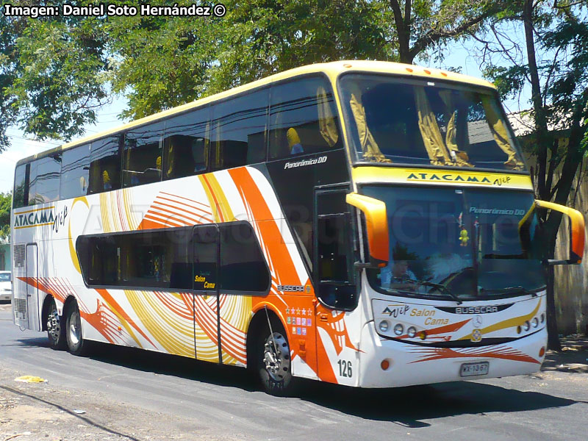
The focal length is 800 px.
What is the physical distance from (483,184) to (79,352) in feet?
34.0

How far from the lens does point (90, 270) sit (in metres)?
16.0

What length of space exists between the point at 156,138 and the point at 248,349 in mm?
4429

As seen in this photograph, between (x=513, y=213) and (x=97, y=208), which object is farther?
(x=97, y=208)

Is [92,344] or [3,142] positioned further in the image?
[3,142]

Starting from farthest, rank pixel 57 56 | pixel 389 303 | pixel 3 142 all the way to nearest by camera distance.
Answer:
pixel 3 142 > pixel 57 56 > pixel 389 303

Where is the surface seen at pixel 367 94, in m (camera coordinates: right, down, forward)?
(0.90, -1.54, 9.80)

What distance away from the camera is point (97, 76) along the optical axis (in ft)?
70.7

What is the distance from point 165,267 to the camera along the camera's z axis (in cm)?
1345

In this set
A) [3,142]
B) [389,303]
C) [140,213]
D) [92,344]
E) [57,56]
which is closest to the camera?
[389,303]

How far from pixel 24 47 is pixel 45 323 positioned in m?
9.95

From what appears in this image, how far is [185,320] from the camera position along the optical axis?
12977 mm

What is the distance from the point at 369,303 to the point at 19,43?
18.9 metres

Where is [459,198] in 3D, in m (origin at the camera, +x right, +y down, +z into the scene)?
(1.98, -0.27, 9.55)

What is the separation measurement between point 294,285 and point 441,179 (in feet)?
7.71

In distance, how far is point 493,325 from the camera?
952cm

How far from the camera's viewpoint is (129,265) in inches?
575

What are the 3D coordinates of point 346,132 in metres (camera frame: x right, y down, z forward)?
(0.62, -1.04, 9.47)

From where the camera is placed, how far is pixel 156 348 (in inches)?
550

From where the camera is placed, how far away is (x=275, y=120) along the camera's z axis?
1099cm

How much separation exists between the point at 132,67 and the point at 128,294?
26.4ft

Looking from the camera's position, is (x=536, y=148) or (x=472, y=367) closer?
(x=472, y=367)

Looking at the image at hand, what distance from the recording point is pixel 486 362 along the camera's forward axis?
31.1 feet
